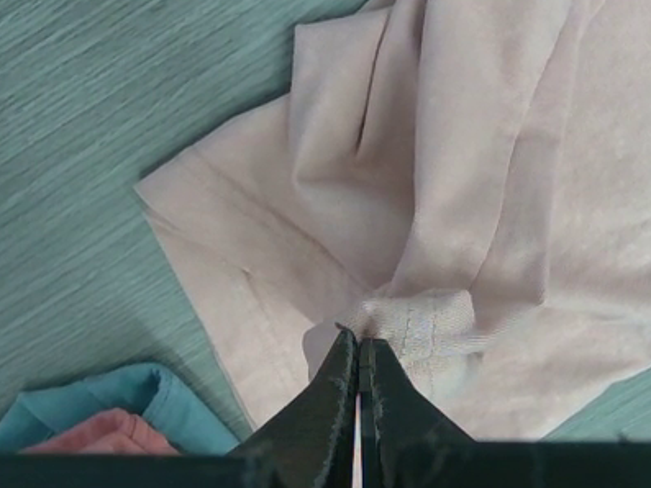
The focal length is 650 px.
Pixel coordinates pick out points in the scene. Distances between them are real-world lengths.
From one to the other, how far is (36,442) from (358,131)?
183mm

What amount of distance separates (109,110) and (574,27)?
6.69 inches

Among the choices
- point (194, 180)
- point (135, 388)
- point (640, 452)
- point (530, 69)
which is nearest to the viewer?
point (640, 452)

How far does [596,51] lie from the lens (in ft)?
0.794

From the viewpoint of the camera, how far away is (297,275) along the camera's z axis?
0.267 m

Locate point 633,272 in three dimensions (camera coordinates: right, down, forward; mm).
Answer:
(138, 13, 277)

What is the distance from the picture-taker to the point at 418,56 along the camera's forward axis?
0.706 feet

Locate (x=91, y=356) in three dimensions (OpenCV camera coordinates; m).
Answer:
(-0.096, 0.047, 0.272)

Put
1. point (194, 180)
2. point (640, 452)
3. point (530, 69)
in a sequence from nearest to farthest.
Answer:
1. point (640, 452)
2. point (530, 69)
3. point (194, 180)

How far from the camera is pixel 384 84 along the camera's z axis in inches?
8.65

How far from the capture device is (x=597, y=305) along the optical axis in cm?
28.1

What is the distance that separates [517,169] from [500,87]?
0.029 meters

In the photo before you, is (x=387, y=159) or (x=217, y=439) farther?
(x=217, y=439)

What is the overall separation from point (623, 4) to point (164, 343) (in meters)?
0.226

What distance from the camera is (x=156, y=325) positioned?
269mm

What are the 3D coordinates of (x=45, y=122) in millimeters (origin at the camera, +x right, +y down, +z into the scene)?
(-99, -43, 237)

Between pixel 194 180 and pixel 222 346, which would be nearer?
pixel 194 180

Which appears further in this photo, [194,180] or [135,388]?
[135,388]

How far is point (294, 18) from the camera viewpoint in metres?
0.231

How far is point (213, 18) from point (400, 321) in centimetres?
13.4

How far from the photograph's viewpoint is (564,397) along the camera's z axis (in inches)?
11.75

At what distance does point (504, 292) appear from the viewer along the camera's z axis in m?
0.218

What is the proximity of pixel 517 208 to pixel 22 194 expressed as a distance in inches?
7.10
